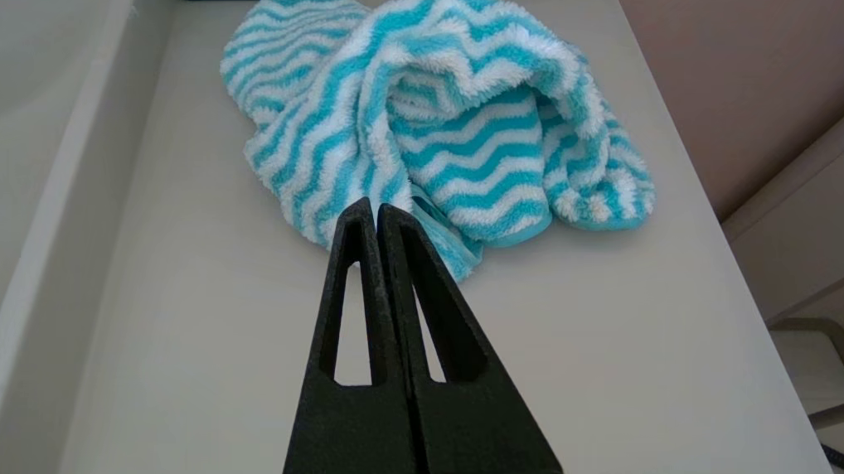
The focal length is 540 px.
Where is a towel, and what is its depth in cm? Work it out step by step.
Position in the image: (438, 106)
Endpoints: (253, 169), (589, 68)
Size in the image = √((589 - 253)² + (169 - 68)²) = 351 px
Physical size ≈ 18.3 cm
Distance = focal length × physical size / size in the image = 540 × 18.3 / 351 = 28.2 cm
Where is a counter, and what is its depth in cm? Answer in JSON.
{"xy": [206, 354], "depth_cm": 28.4}
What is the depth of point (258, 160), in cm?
31.0
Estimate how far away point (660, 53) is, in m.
0.501
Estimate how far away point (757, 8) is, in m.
0.466
